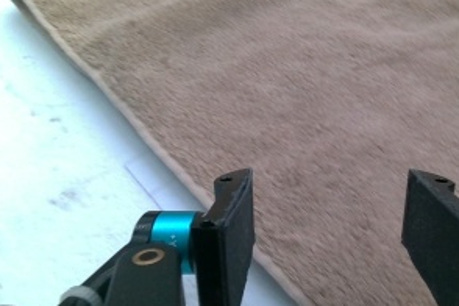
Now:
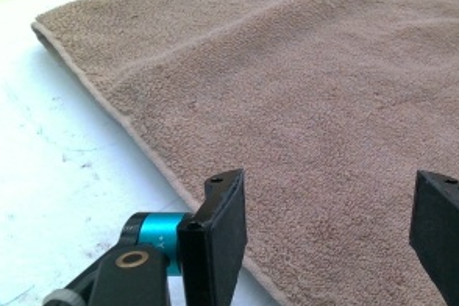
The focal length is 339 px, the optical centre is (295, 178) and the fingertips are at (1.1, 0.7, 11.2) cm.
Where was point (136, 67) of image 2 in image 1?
[109, 24]
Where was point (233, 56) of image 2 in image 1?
[209, 17]
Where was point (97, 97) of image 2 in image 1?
[68, 52]
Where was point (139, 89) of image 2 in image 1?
[110, 44]
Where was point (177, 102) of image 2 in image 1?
[149, 57]
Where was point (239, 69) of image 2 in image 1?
[215, 30]
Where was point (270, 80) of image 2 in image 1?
[246, 41]
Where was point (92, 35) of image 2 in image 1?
out of view
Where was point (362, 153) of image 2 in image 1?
[335, 108]
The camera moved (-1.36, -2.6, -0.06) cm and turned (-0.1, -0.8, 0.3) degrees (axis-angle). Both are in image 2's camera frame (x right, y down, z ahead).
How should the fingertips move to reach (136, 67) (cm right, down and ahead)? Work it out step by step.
In image 1: (109, 24)
Lens distortion: small
With the camera's turn undone = (109, 24) rotated by (0.1, 0.8, -0.3) degrees = (114, 25)
Shift in y = 25 - 67 = -42 px
Pixels from centre = 25 - 178 = -153 px
Depth = (focal length * move down - pixels from centre * move ahead) / shift = (339 * (-2.6) - (-153) * (-0.06)) / (-42) = (-881.4 - 9.18) / (-42) = -890.58 / (-42) = 21.2 cm
Right of the camera = (x - centre x) * depth / focal length = (136 - 295) * 21.2 / 339 = -9.9 cm
Down from the camera = (y - centre y) * depth / focal length = (67 - 178) * 21.2 / 339 = -6.9 cm
From the fingertips = (right, down, depth) - fingertips = (-9.9, -6.9, 21.2) - (1.1, 0.7, 11.2) = (-11.0, -7.6, 10.0) cm
Between the fingers? no
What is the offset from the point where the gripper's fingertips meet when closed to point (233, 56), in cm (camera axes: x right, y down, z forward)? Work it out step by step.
In image 1: (209, 17)
Lens distortion: small
With the camera's turn undone = (209, 17) rotated by (0.1, 0.8, -0.3) degrees = (213, 17)
Shift in y = 17 - 56 = -39 px
Pixels from centre = 17 - 178 = -161 px
Depth = (focal length * move down - pixels from centre * move ahead) / shift = (339 * (-2.6) - (-161) * (-0.06)) / (-39) = (-881.4 - 9.66) / (-39) = -891.06 / (-39) = 22.8 cm
Right of the camera = (x - centre x) * depth / focal length = (233 - 295) * 22.8 / 339 = -4.2 cm
Down from the camera = (y - centre y) * depth / focal length = (56 - 178) * 22.8 / 339 = -8.2 cm
From the fingertips = (right, down, depth) - fingertips = (-4.2, -8.2, 22.8) - (1.1, 0.7, 11.2) = (-5.3, -8.9, 11.6) cm
Between the fingers? no
